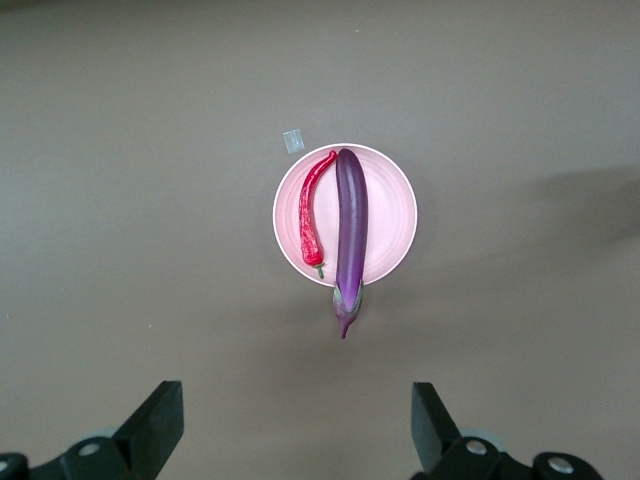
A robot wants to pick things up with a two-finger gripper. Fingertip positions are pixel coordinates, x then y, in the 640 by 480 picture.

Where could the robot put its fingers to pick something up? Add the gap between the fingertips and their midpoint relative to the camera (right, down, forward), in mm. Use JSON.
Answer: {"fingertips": [[331, 224], [374, 236]], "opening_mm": 63, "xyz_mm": [41, -19, 543]}

